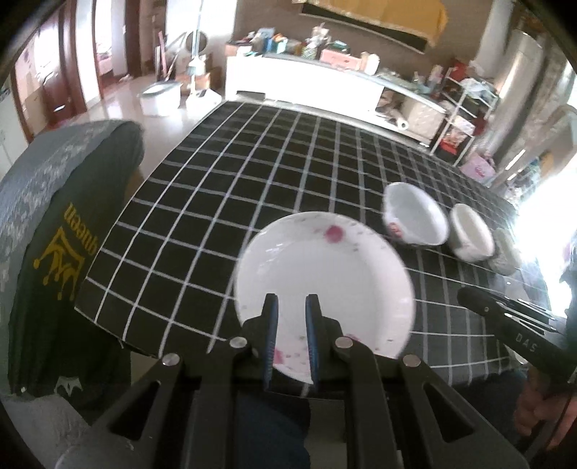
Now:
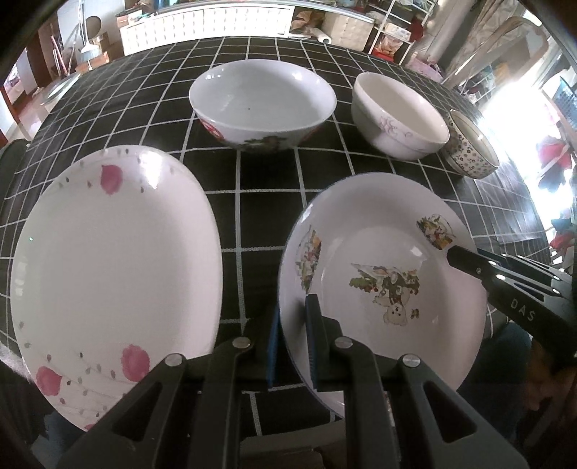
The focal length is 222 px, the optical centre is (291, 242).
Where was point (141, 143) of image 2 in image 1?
[331, 211]
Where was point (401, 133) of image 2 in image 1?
[470, 249]
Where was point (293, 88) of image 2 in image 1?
[423, 209]
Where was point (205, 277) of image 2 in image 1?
[397, 304]
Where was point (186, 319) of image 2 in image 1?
[378, 323]
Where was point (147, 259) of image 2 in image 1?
[357, 289]
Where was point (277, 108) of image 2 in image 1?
[412, 219]
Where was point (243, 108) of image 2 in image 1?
[396, 214]
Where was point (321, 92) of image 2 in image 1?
[438, 219]
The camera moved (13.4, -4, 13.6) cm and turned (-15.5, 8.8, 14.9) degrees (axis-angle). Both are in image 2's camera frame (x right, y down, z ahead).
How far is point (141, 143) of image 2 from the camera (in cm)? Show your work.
In image 1: (331, 211)
Lens distortion: too large to triangulate
Depth by eye ≈ 16.4 cm
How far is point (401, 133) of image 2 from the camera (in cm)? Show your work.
In image 1: (470, 249)
Lens distortion: too large to triangulate
Depth by eye ≈ 15.4 cm
